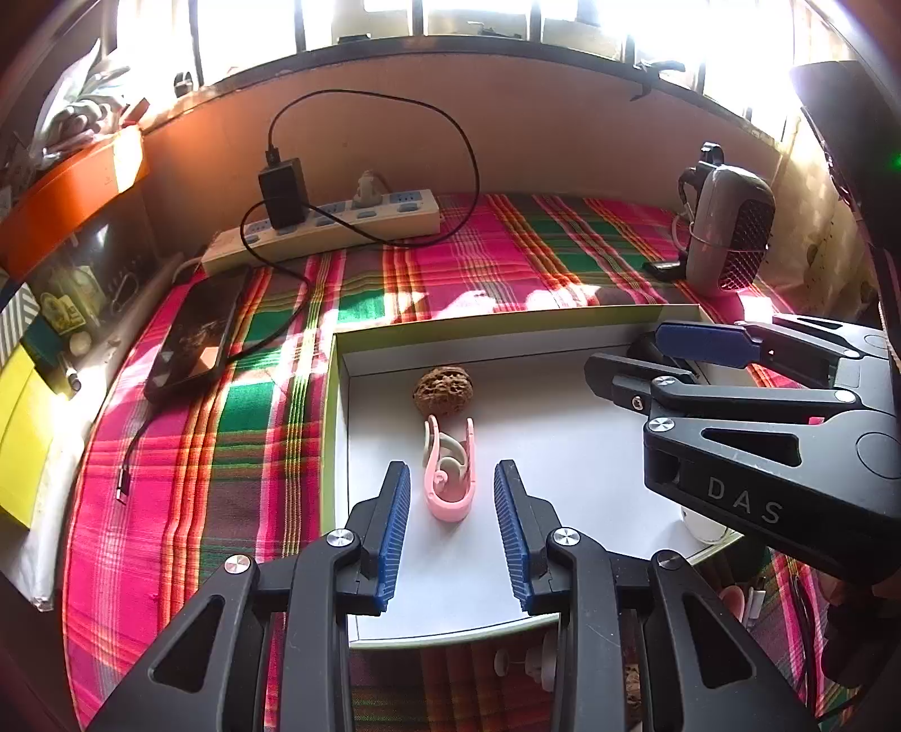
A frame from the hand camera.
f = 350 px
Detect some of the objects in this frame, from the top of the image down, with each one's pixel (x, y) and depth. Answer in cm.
black power adapter: [282, 185]; 26.5 cm
white plug: [367, 195]; 31.1 cm
white power strip: [406, 214]; 29.9 cm
black smartphone: [193, 354]; 20.1 cm
brown walnut: [442, 391]; 16.2 cm
shallow white box: [532, 405]; 18.4 cm
pink plastic clip: [449, 479]; 14.5 cm

